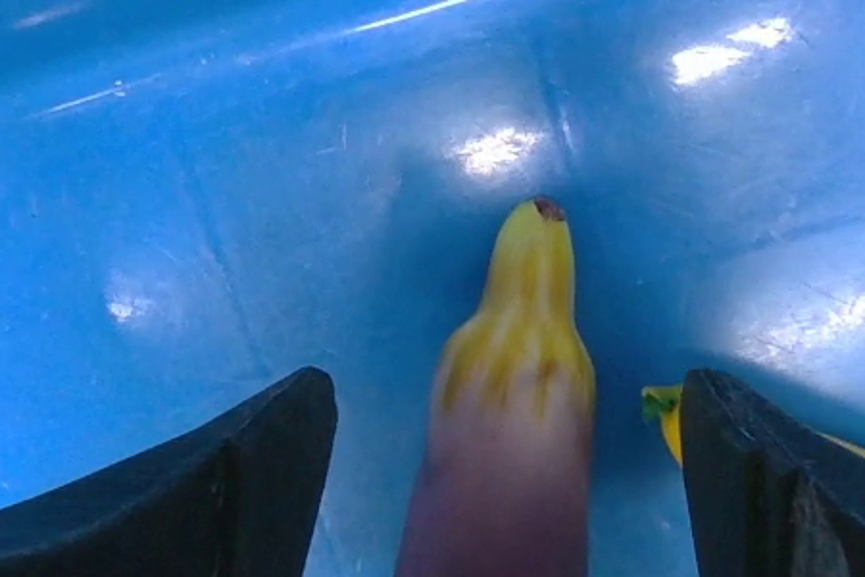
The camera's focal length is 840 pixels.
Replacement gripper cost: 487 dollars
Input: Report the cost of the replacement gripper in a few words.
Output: 487 dollars
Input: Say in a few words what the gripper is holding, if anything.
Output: Nothing, it seems
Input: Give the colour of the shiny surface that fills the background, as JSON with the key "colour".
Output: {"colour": "blue"}
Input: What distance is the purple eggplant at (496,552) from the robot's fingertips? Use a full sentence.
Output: The gap between the jaw tips and the purple eggplant at (496,552) is about 29 millimetres.
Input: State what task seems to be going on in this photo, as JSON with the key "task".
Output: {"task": "reaching to pick up a purple object with a yellow-green top"}
